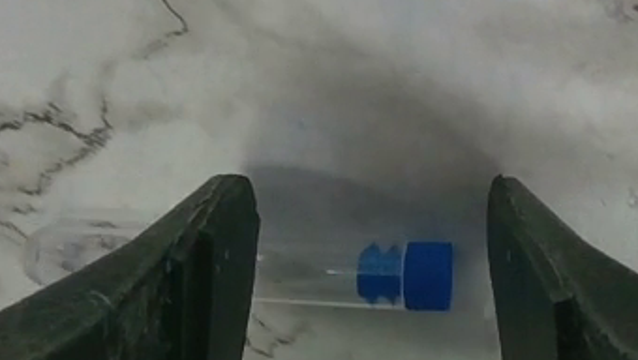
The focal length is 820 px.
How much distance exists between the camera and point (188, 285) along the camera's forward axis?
0.106m

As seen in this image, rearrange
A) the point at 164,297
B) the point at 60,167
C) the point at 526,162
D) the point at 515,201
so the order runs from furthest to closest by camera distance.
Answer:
1. the point at 60,167
2. the point at 526,162
3. the point at 515,201
4. the point at 164,297

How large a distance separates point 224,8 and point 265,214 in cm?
4.1

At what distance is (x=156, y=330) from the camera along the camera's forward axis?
95mm

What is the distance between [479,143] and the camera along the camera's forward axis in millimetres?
147

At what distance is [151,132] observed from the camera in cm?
16.0

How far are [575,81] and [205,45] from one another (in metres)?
0.067

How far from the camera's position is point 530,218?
116mm

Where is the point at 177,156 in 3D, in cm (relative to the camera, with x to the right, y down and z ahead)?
(-2.7, -0.5, 16.1)

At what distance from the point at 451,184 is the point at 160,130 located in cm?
5.6

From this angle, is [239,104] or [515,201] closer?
[515,201]

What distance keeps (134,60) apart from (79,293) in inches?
2.70

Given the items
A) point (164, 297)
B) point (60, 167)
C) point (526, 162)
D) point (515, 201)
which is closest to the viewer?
point (164, 297)

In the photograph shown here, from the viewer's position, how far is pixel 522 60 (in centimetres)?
13.9

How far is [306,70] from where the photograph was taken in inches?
5.84

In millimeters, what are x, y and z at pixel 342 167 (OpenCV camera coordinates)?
(5, -3, 155)

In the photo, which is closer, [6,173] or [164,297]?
[164,297]

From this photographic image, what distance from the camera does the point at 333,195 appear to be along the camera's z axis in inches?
6.19

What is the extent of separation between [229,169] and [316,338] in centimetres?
4.0

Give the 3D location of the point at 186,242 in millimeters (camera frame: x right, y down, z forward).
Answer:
(-17, 8, 112)

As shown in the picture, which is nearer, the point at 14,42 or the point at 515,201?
the point at 515,201

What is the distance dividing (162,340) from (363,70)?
67 mm

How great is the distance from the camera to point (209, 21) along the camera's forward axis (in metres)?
0.149
